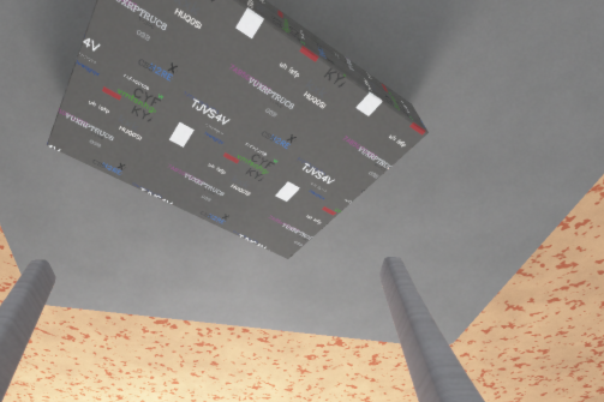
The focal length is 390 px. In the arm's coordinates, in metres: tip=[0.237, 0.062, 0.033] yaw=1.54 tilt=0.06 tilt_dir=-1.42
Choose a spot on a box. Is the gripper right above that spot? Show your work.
Box: at (222, 99)
Spot straight below the gripper: (240, 102)
Offset right in the image ≈ -0.010 m
Offset up in the image ≈ 0.002 m
Image right, in the arm's axes = (cos(yaw), sin(yaw)) = (cos(1.54), sin(1.54)) = (0.031, 1.000)
Image up, in the arm's axes = (-sin(yaw), cos(yaw)) = (-1.000, 0.031)
Move = offset right × image right + offset up × image up = -0.010 × (0.031, 1.000) + 0.002 × (-1.000, 0.031) = (-0.002, -0.010) m
New position = tip + move = (0.237, 0.062) + (-0.002, -0.010) = (0.235, 0.052) m
Distance to move = √((-0.002)² + (-0.010)²) = 0.010 m
Lined up (within 0.02 m)? 0.010 < 0.02, so yes
